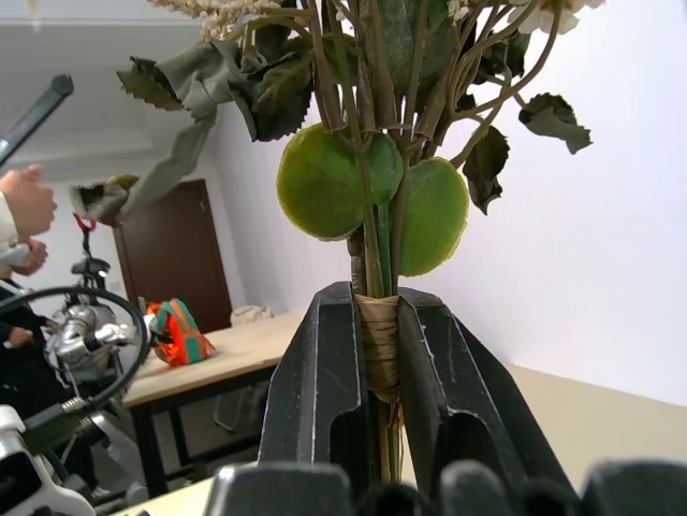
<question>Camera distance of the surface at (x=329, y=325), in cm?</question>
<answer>Somewhere near 7.7 cm.</answer>
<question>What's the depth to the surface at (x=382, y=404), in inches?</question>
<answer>Around 3.4 in.</answer>
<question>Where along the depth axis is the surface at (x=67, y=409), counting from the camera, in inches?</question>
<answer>Approximately 8.5 in.</answer>
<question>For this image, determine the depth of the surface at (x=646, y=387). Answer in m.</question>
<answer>It's 0.571 m away.</answer>
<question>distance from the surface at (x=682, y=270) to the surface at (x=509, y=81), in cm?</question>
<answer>roughly 54.5 cm</answer>
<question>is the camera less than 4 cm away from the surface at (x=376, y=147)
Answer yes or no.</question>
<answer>No.</answer>
